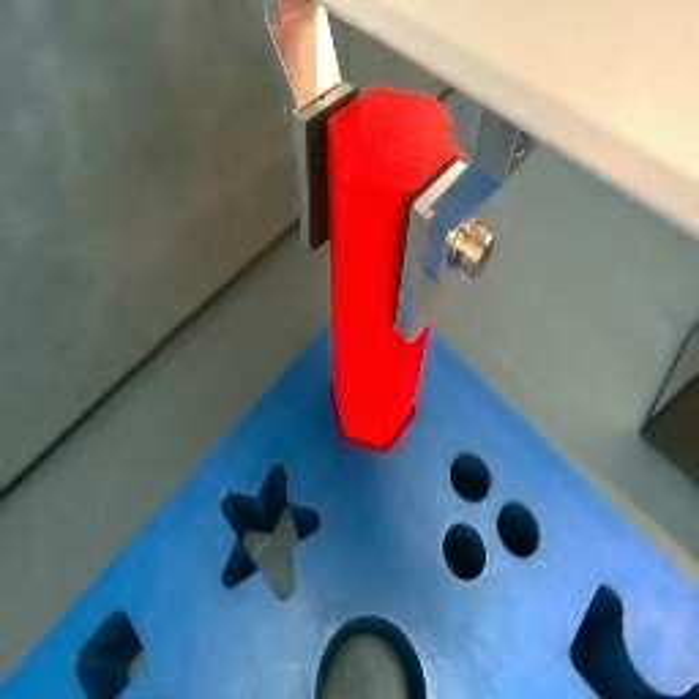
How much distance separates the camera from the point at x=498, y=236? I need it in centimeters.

~34.1 cm

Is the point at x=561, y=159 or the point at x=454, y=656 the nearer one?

The point at x=454, y=656

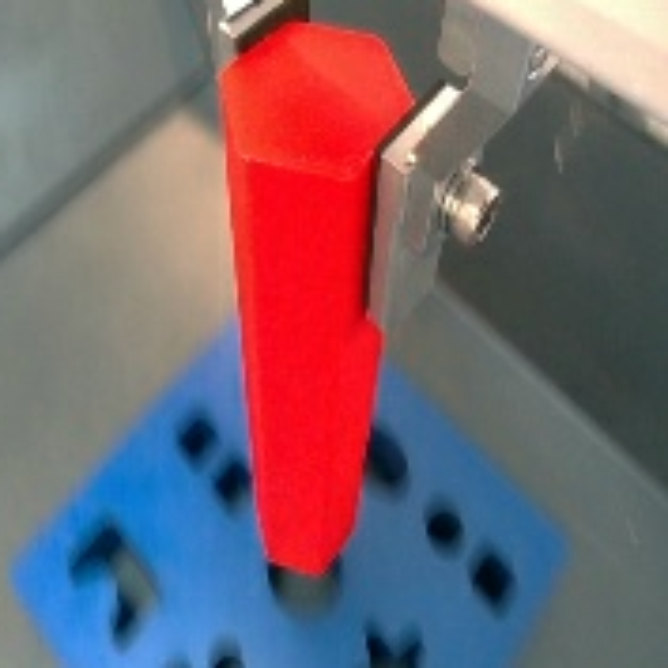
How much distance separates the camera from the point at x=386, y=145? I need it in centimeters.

~11.2 cm

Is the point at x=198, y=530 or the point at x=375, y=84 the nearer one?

The point at x=375, y=84

